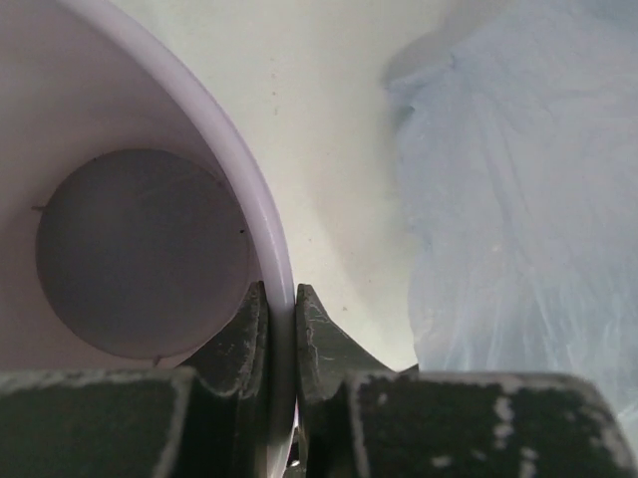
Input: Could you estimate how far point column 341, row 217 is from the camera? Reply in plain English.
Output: Approximately 409 millimetres.
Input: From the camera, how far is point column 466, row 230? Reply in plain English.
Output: Its depth is about 434 millimetres.
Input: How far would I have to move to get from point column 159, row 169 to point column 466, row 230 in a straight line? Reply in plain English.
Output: About 318 millimetres apart.
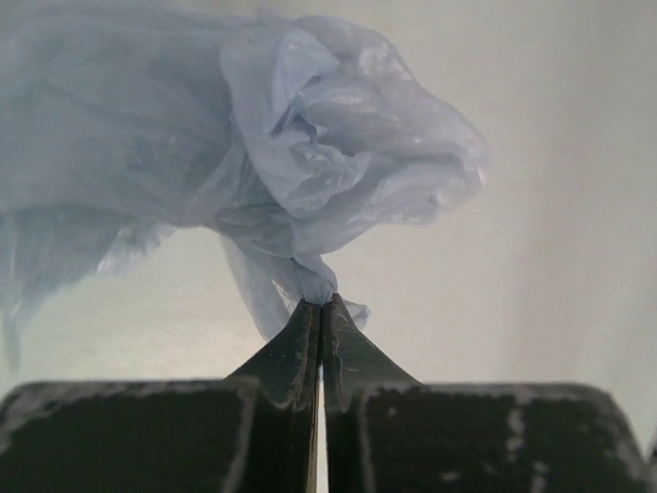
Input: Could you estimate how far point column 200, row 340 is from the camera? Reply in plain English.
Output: Approximately 255 millimetres.
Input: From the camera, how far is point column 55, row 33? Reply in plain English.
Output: Its depth is about 168 millimetres.
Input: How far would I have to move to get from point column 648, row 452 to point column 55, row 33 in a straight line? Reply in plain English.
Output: About 820 millimetres apart.
